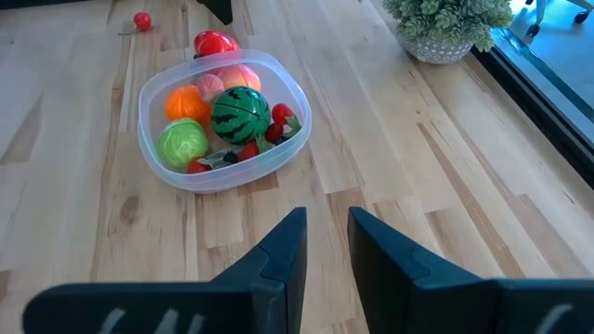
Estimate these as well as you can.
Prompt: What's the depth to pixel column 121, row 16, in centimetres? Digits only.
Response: 50.5

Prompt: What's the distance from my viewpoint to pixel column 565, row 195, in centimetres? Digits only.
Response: 31.5

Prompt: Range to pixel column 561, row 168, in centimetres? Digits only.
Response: 33.4

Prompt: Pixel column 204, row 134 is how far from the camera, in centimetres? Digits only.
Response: 31.2

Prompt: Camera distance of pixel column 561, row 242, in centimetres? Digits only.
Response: 28.6

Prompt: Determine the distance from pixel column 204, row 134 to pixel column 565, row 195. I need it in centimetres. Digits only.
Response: 38.3

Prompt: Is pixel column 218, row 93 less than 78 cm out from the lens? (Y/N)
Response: Y

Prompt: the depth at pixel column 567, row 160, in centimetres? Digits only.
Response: 33.9

